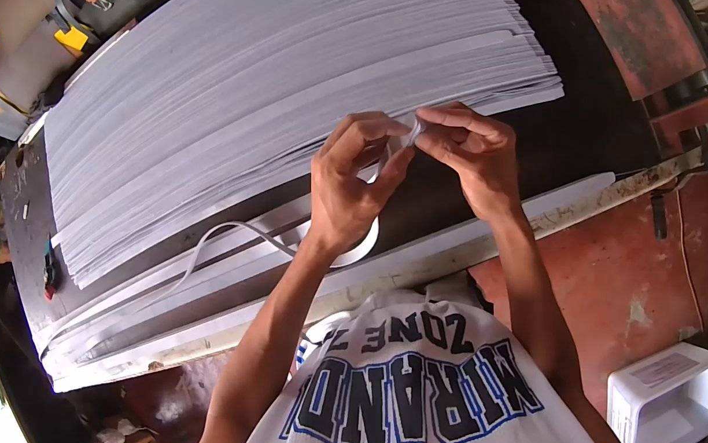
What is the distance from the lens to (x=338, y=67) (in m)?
0.53

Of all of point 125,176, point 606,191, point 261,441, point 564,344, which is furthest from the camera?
point 125,176

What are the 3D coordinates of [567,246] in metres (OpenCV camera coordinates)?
(0.845, 0.089, 1.226)

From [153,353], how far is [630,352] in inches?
69.76

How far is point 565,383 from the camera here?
0.31 m

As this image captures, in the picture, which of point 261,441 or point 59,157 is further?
point 59,157

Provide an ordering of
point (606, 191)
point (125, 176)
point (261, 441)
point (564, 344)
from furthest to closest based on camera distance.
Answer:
point (125, 176)
point (606, 191)
point (564, 344)
point (261, 441)

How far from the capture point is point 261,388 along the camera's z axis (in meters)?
0.34

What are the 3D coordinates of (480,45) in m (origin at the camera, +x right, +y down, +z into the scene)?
(0.201, -0.288, 0.499)

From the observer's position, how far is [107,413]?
1.38 m

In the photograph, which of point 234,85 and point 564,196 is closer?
point 564,196

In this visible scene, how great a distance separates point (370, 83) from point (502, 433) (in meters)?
0.49

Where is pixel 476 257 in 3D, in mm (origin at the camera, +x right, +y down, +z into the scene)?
(202, 58, 561)

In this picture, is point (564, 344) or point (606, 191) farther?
point (606, 191)

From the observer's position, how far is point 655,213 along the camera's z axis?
0.59m

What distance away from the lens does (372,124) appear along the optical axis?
0.940 ft

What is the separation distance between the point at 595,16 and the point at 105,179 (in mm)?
1022

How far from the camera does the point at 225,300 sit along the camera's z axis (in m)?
0.60

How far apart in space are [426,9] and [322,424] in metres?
0.59

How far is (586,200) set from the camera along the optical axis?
499 mm

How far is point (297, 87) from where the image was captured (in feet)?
1.77

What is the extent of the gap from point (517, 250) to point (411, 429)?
0.20m

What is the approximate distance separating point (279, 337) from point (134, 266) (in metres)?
0.47
